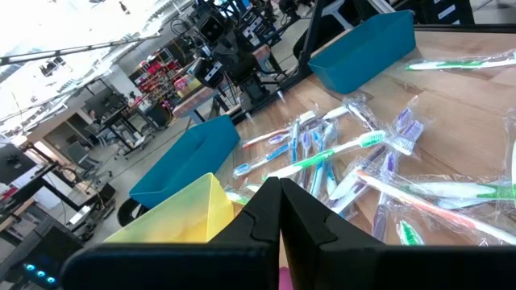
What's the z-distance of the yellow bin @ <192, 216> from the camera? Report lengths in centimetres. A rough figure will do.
48 cm, roughly.
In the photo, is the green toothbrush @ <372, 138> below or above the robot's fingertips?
The green toothbrush @ <372, 138> appears above the robot's fingertips in the photo.
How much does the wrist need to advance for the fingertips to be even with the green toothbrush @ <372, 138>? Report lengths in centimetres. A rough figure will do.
Estimated 23 cm.
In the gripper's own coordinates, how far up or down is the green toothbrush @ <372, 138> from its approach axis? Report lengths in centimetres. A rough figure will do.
You'd move 5 cm down.
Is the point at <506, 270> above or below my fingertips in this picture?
The point at <506, 270> appears below the fingertips in the picture.
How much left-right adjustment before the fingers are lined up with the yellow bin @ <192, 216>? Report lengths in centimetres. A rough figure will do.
I'd say 13 cm left.
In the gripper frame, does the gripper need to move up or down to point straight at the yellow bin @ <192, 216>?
Go down.
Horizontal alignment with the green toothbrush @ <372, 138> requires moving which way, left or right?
Going by the photo, right.
